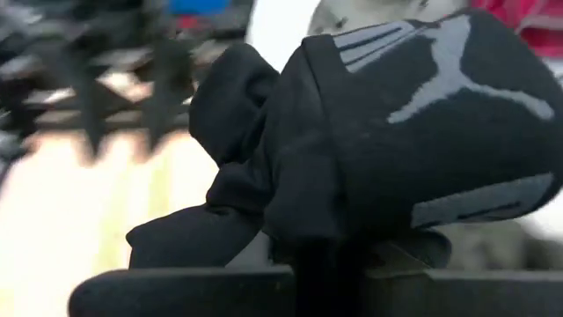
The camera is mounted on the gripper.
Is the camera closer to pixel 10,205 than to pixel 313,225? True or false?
False.
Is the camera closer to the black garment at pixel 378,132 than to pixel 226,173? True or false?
True.
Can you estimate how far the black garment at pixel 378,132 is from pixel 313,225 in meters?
0.029 m.
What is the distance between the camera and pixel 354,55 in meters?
0.084 m.
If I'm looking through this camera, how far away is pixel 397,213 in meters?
0.073 m.
